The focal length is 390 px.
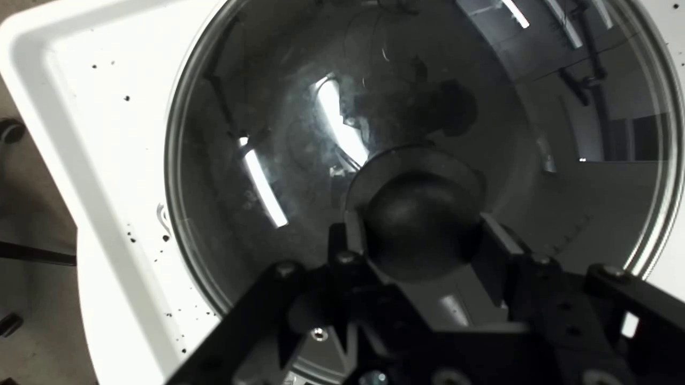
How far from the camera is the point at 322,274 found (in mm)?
125

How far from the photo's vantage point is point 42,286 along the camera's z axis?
1.257 metres

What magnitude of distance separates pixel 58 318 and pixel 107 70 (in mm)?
1356

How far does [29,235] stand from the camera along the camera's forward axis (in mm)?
1183

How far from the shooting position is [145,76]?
29.0 centimetres

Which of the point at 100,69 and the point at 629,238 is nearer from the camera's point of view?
the point at 629,238

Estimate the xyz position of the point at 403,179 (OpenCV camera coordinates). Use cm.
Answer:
(2.4, -0.5, 15.3)

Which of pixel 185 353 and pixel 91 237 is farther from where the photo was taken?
pixel 185 353

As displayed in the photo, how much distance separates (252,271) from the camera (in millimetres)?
246

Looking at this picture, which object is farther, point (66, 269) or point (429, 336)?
point (66, 269)

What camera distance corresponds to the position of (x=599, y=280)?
0.382 feet

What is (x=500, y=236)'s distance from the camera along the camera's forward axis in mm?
144

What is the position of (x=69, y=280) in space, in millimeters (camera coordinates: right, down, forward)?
(-861, 275, 1240)

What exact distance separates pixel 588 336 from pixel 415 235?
71 millimetres

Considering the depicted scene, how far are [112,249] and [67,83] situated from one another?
5.31 inches

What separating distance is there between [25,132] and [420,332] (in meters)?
1.343

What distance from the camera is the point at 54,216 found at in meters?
1.155

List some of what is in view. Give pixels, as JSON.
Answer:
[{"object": "round transparent glass lid", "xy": [279, 90]}]
